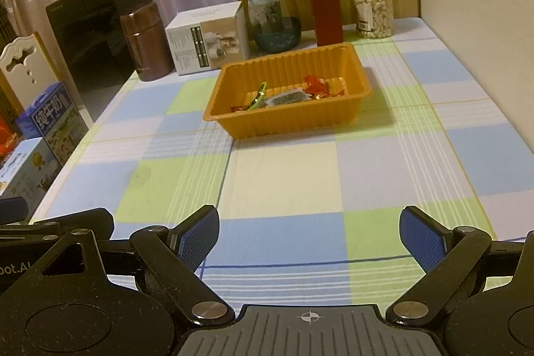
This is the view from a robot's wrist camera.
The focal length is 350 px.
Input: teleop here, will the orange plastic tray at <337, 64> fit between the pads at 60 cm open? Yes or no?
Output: Yes.
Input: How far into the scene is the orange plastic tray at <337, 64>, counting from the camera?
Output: 69.4 cm.
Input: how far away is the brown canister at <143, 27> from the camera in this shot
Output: 77.7 cm.
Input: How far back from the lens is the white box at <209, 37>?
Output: 79.0 cm.
